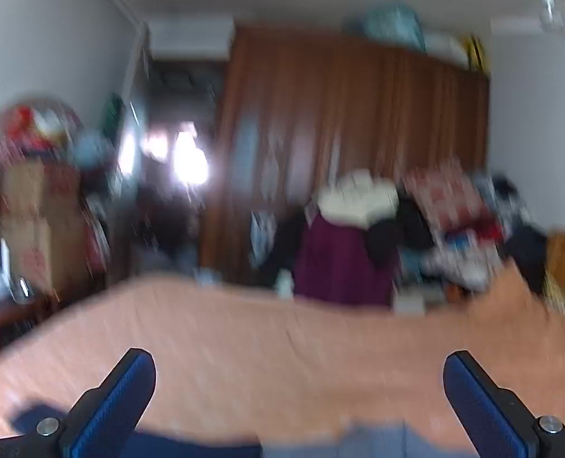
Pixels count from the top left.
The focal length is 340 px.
Depth check: is the point at (64,402) in front of the point at (517,238) from the camera's point of view? yes
Is it the point at (468,179) or the point at (9,227) that's closer to the camera? point at (9,227)
If you stretched a string from the point at (49,101) straight to the point at (64,402), how long would it be? In m, please. Number only. 1.96
distance camera the point at (49,101)
In m, please. Number only. 1.68
Along the viewing direction, how far away is the point at (185,327)? In m, please. Number only. 0.99
Is distance camera to the point at (310,325) smaller than 0.88 m? no
Checking: how far is the point at (468,179) from the point at (517,238)? In m, please. Number only. 0.57
If you stretched a string from the point at (310,325) straight to the point at (9,227), how long would it be? In m, please. Number only. 1.41
